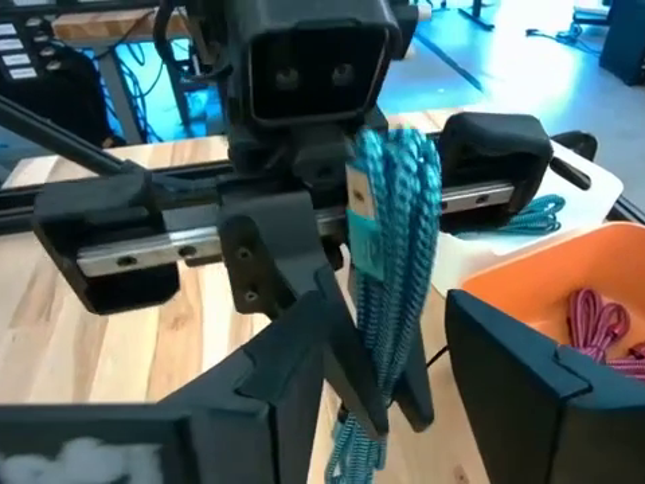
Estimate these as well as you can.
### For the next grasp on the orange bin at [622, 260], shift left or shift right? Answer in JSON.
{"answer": "right"}

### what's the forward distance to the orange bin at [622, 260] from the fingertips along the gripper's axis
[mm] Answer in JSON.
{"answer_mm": 249}

